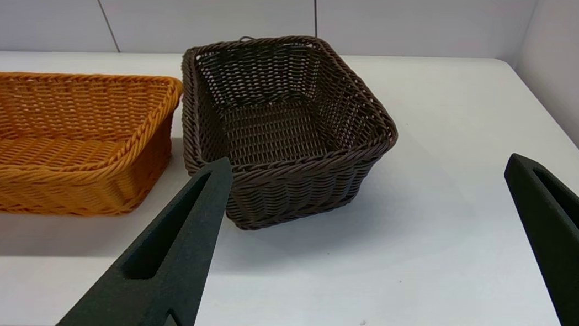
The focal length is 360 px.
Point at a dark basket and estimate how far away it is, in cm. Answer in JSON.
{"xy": [282, 125], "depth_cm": 51.0}
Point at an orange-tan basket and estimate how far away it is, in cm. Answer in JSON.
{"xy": [69, 141], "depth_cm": 48.2}
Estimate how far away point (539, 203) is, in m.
0.10
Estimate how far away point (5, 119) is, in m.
0.47
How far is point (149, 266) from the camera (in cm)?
8.5
